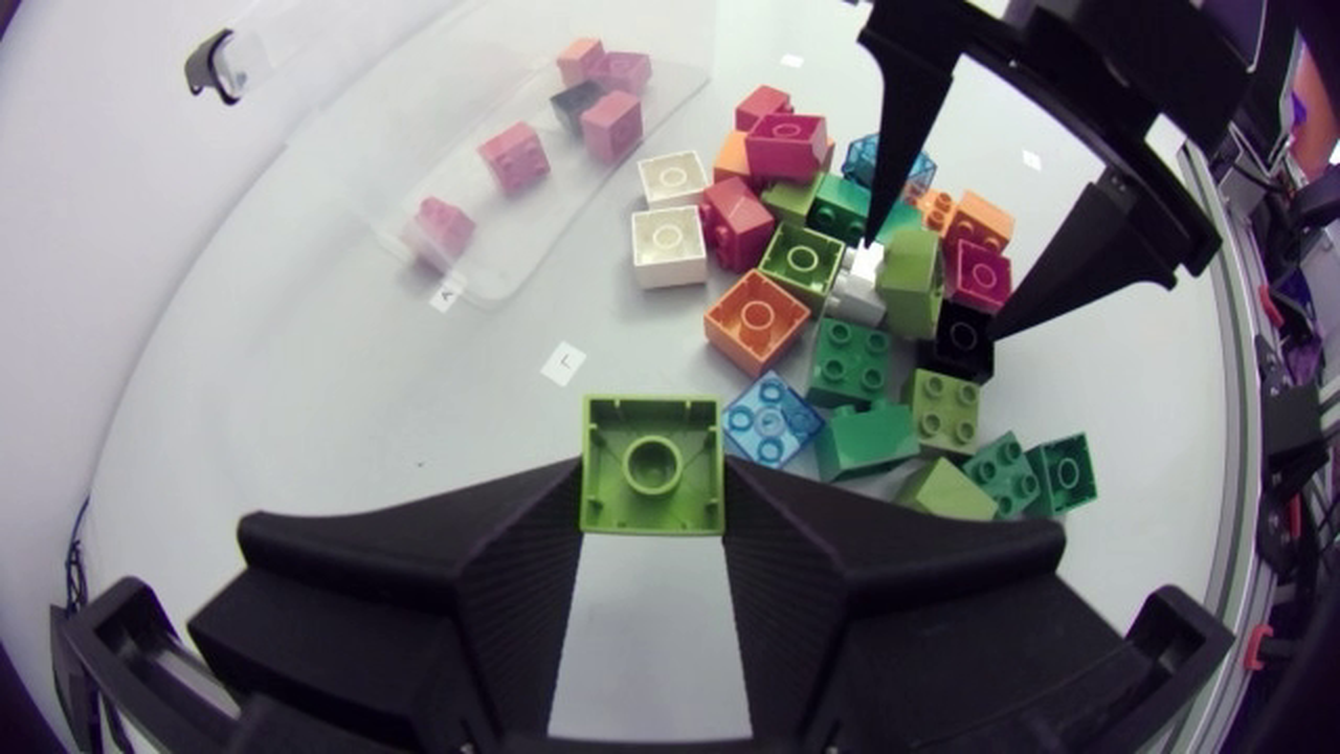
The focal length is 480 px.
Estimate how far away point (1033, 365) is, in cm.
18.0
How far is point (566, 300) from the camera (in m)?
0.23
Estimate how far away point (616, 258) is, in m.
0.24
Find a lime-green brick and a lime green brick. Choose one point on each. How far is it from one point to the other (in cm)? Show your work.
Lime-green brick: at (654, 468), depth ~ 10.0 cm
Lime green brick: at (909, 283), depth ~ 15.5 cm
Difference across the image ~ 10.6 cm
Depth difference = 15.5 - 10.0 = 5.5 cm
Total distance = sqrt(difference across the image**2 + depth difference**2) = sqrt(10.6**2 + 5.5**2) = 11.9 cm
